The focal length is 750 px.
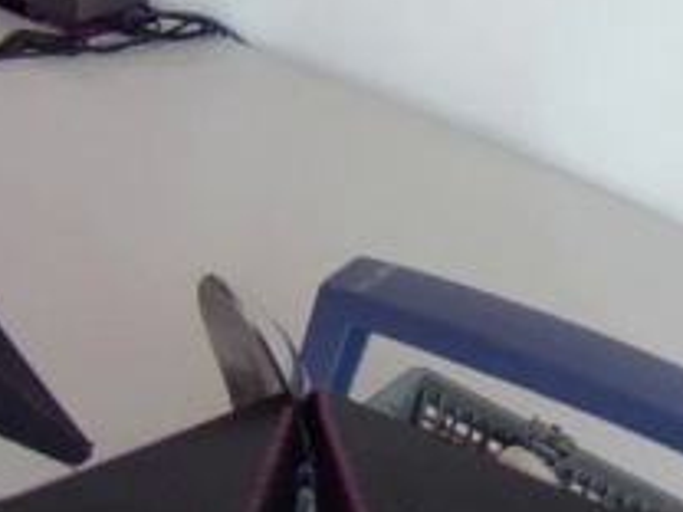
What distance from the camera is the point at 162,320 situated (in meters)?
0.463

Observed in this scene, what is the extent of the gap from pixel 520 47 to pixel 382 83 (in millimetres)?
171

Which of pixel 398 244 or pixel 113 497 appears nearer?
pixel 113 497

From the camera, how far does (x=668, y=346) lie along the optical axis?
49.4cm

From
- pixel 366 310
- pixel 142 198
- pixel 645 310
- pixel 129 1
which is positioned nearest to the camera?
pixel 366 310

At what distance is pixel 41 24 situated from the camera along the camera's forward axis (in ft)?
2.875

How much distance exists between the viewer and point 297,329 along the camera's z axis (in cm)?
47.0

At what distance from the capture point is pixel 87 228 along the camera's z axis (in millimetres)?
532

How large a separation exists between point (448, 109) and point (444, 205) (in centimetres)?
17.4

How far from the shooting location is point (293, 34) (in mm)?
837

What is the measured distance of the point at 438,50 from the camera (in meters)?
0.734

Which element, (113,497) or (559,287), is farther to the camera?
(559,287)

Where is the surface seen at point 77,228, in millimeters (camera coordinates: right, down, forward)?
(-196, -19, 530)

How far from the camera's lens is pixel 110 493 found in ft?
0.182

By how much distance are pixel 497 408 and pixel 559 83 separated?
47.9cm

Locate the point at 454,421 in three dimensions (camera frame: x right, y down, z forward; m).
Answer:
(0.044, 0.064, 0.281)

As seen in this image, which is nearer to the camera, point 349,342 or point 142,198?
point 349,342

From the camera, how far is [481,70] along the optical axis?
71.3 cm

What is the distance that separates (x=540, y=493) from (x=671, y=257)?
595mm

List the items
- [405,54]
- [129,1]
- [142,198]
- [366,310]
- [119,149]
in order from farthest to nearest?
[129,1] > [405,54] > [119,149] > [142,198] > [366,310]

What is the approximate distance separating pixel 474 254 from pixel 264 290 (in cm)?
16.7

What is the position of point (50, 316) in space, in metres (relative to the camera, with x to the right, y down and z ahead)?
(-0.184, 0.040, 0.449)

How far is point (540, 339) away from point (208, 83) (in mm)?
681
